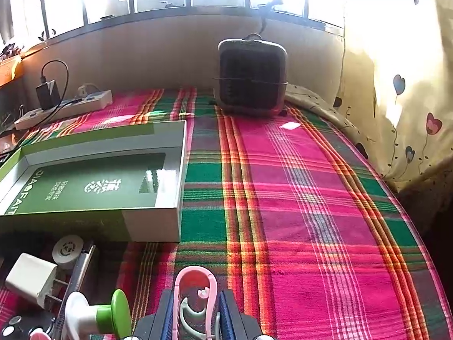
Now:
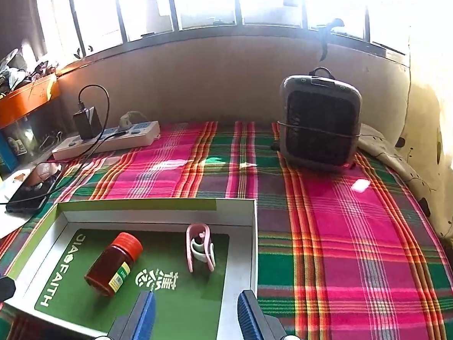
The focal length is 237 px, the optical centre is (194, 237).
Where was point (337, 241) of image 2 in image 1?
[263, 155]
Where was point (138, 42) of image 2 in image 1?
[97, 24]
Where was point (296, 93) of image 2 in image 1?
[228, 52]
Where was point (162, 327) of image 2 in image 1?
hidden
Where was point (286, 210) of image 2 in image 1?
[217, 138]
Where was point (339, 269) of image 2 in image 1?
[265, 172]
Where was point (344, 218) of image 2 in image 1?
[271, 142]
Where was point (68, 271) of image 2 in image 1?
[27, 196]
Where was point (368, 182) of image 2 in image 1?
[298, 124]
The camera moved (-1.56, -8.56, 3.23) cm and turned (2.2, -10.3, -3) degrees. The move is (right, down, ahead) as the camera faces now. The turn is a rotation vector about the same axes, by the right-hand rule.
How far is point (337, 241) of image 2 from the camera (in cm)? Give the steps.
Match in image 1: (263, 155)
Lens distortion: too large to triangulate
Estimated depth ≈ 21.2 cm
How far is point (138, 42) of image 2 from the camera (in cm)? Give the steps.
Match in image 1: (97, 24)
Lens distortion: too large to triangulate
Estimated depth ≈ 40.6 cm
